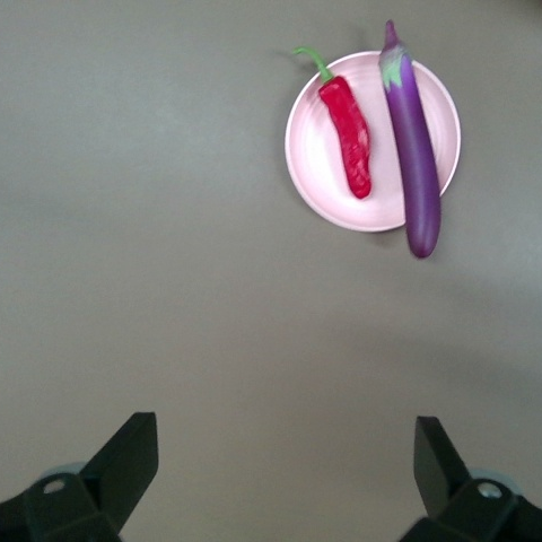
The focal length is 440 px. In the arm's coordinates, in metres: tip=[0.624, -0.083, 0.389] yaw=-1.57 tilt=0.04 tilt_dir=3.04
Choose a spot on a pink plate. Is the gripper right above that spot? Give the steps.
Pink plate: pixel (315, 171)
Spot straight below the gripper: (307, 284)
Offset right in the image ≈ 0.013 m
Offset up in the image ≈ 0.139 m
Image right, in the arm's axes = (cos(yaw), sin(yaw)) = (cos(-1.57), sin(-1.57)) = (0.001, -1.000)
Image up, in the arm's axes = (-sin(yaw), cos(yaw)) = (1.000, 0.001)
Move = offset right * image right + offset up * image up = 0.013 * (0.001, -1.000) + 0.139 * (1.000, 0.001) = (0.139, -0.013) m
New position = tip + move = (0.624, -0.083) + (0.139, -0.013) = (0.763, -0.096) m
Length of the move = sqrt(0.139^2 + (-0.013)^2) = 0.140 m
Lined up (within 0.02 m)? 0.140 >= 0.02, so no
